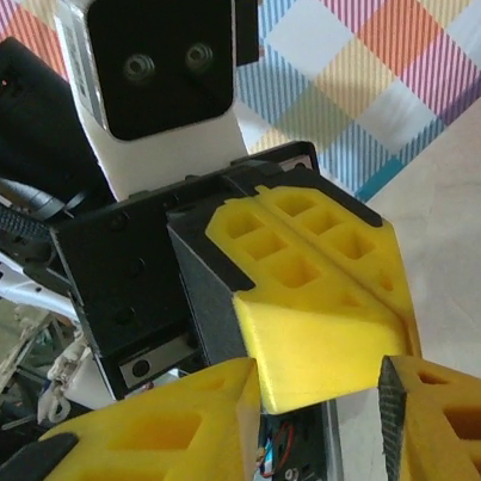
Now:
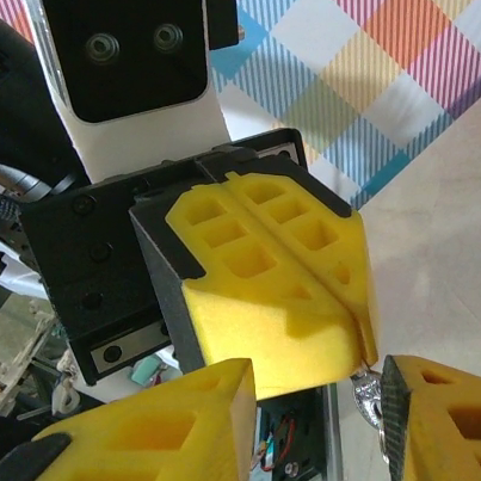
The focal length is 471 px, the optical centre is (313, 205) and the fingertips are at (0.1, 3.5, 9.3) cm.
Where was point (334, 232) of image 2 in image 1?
[368, 241]
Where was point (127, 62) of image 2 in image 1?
[158, 82]
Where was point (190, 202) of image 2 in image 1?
[227, 216]
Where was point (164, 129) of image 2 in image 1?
[187, 145]
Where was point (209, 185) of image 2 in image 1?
[241, 199]
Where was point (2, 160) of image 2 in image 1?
[15, 178]
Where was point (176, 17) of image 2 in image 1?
[207, 37]
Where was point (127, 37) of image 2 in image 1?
[161, 57]
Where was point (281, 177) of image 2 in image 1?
[309, 189]
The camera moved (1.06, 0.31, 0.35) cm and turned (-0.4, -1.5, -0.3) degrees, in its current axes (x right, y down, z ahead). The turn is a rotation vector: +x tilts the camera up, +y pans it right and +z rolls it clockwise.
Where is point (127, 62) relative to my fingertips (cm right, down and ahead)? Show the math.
Match in image 1: (158, 82)
Lens distortion: small
With the camera's turn undone = (158, 82) rotated by (0.4, 1.5, 0.3) degrees = (172, 79)
Shift in x = 172 - 127 = 45 px
Pixels from centre = 172 - 313 = -141 px
Depth = (focal length × move right - pixels from centre × move ahead) / shift = (471 × 1.06 - (-141) × 0.35) / 45 = (499.26 - (-49.35)) / 45 = 548.61 / 45 = 12.2 cm
Right of the camera = (x - centre x) × depth / focal length = (127 - 313) × 12.2 / 471 = -4.8 cm
Down from the camera = (y - centre y) × depth / focal length = (62 - 205) × 12.2 / 471 = -3.7 cm
Offset = (right, down, depth) - fingertips = (-4.8, -3.7, 12.2) - (0.1, 3.5, 9.3) = (-4.9, -7.2, 2.9) cm
If I closed now, would that point be between the fingertips? no
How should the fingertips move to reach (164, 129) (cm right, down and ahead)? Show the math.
Match in image 1: (187, 145)
Lens distortion: small
With the camera's turn undone = (187, 145) rotated by (0.4, 1.5, 0.3) degrees = (200, 141)
Shift in x = 200 - 164 = 36 px
Pixels from centre = 200 - 313 = -113 px
Depth = (focal length × move right - pixels from centre × move ahead) / shift = (471 × 1.06 - (-113) × 0.35) / 36 = (499.26 - (-39.55)) / 36 = 538.81 / 36 = 15.0 cm
Right of the camera = (x - centre x) × depth / focal length = (164 - 313) × 15.0 / 471 = -4.7 cm
Down from the camera = (y - centre y) × depth / focal length = (129 - 205) × 15.0 / 471 = -2.4 cm
Offset = (right, down, depth) - fingertips = (-4.7, -2.4, 15.0) - (0.1, 3.5, 9.3) = (-4.8, -5.9, 5.7) cm
If I closed now, would that point be between the fingertips? no
